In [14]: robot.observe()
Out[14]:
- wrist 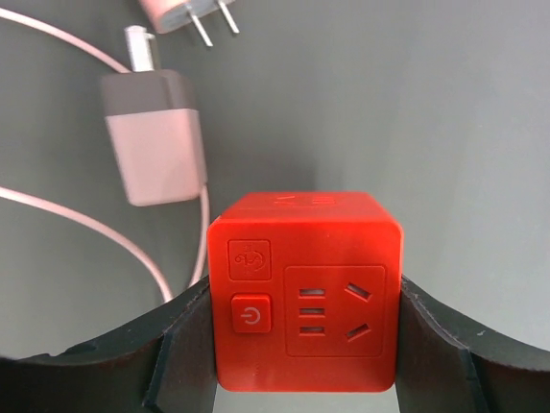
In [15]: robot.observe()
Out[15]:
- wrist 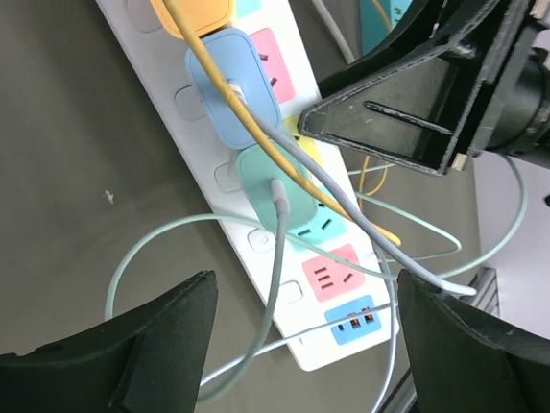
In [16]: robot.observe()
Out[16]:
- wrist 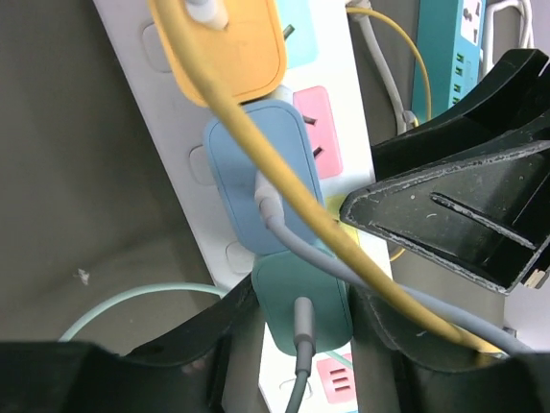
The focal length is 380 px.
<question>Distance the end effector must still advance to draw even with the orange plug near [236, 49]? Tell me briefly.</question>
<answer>1.2 centimetres.</answer>
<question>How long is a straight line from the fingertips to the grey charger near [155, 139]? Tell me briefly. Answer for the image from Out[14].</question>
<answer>Something like 7.5 centimetres.</answer>
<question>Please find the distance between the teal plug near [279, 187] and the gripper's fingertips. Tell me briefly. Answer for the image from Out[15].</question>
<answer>Looks like 4.0 centimetres.</answer>
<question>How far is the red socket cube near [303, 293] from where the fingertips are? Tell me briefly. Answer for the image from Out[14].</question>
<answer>3.7 centimetres, roughly.</answer>
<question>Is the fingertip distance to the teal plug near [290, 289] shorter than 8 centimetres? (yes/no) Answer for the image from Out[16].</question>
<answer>Yes</answer>
